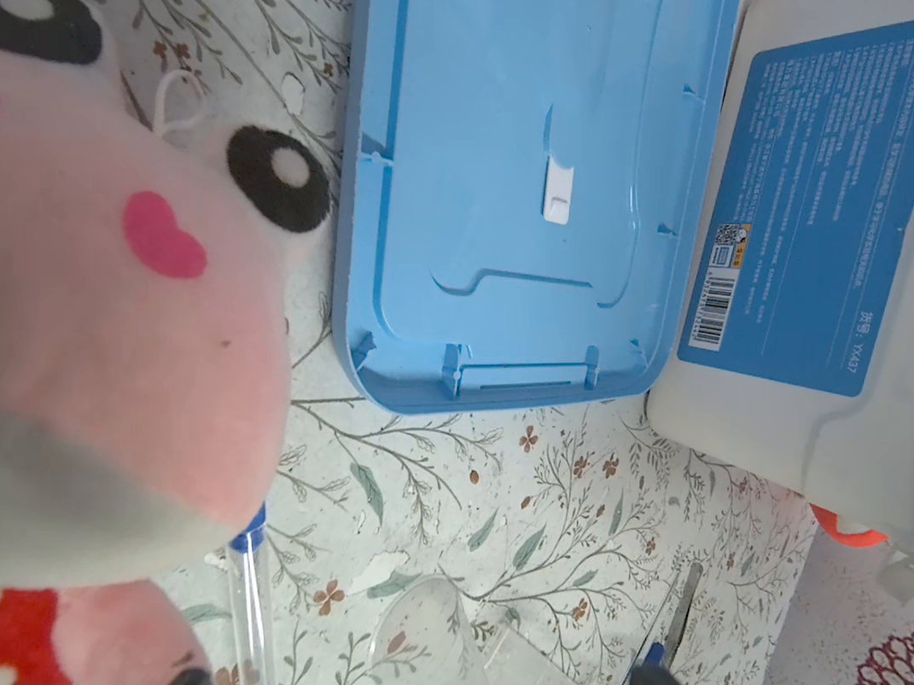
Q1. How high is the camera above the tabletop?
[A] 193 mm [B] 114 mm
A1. A

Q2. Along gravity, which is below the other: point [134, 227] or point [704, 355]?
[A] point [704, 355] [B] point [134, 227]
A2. A

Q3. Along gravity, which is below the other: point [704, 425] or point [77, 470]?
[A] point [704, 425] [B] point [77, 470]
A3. A

